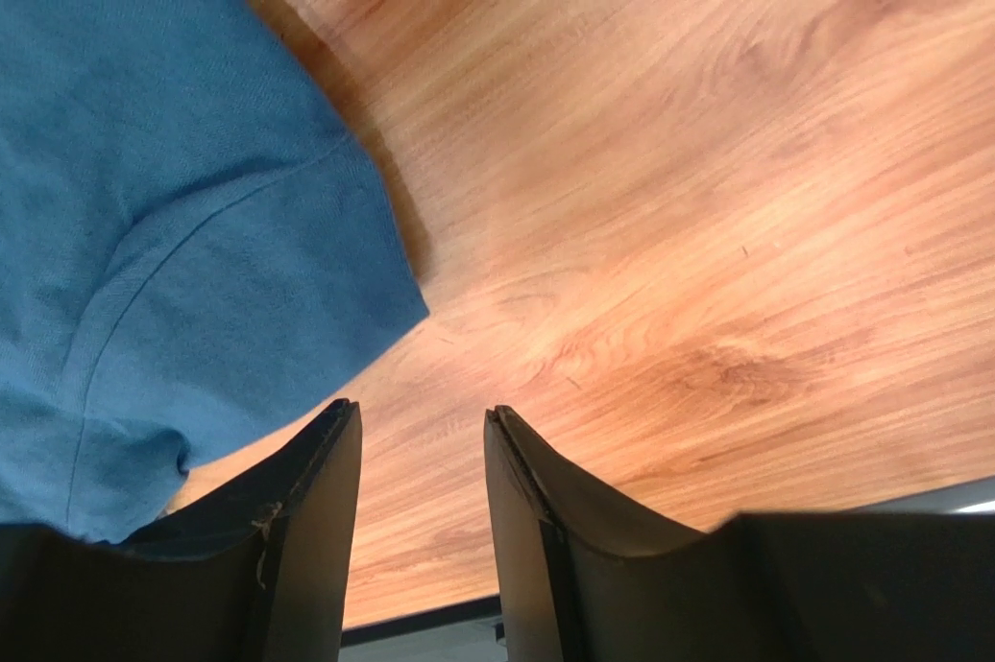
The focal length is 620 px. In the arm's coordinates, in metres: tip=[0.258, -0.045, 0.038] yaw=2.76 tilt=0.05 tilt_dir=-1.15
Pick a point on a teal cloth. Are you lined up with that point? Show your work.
Teal cloth: at (115, 281)
Spot straight below the gripper: (423, 333)
Gap right in the picture ≈ -0.074 m
Gap up in the picture ≈ 0.022 m
Picture right, in the arm's axes = (cos(yaw), sin(yaw)) = (cos(2.76), sin(2.76)) = (-0.928, 0.372)
Picture up, in the arm's axes = (-sin(yaw), cos(yaw)) = (-0.372, -0.928)
Move = gap right × picture right + gap up × picture up = -0.074 × (-0.928, 0.372) + 0.022 × (-0.372, -0.928) = (0.060, -0.048) m
Goal = tip + move = (0.258, -0.045) + (0.060, -0.048) = (0.318, -0.093) m
Length of the move = √(0.060² + (-0.048)²) = 0.077 m
Lined up (within 0.02 m)? 0.077 ≥ 0.02, so no
